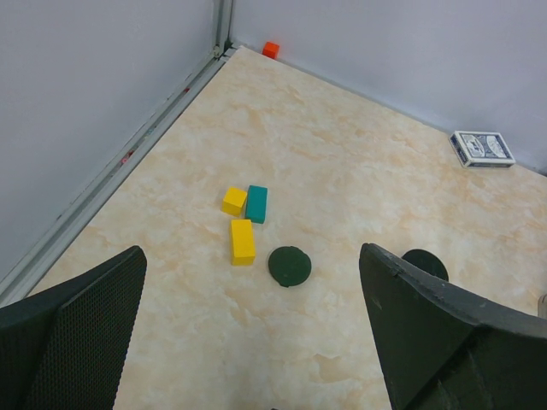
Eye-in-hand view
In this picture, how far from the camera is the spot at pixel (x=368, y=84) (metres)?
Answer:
0.685 m
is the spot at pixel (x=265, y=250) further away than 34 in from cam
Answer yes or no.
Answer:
No
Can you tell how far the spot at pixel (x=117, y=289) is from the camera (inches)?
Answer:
4.5 in
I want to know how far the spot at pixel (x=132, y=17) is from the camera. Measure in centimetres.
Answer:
44.5 cm
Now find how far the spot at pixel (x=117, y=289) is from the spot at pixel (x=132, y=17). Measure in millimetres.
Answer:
439 mm
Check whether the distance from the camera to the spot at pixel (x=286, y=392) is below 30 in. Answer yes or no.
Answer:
Yes
